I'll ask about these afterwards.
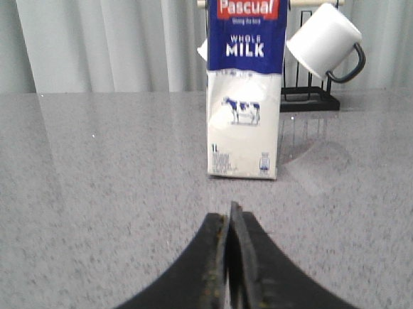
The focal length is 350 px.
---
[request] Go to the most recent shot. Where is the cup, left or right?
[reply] Right.
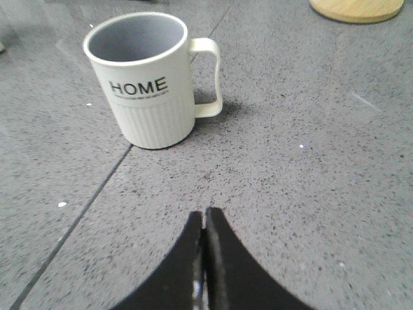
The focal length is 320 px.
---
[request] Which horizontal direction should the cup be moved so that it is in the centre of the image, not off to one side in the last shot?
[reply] Right.
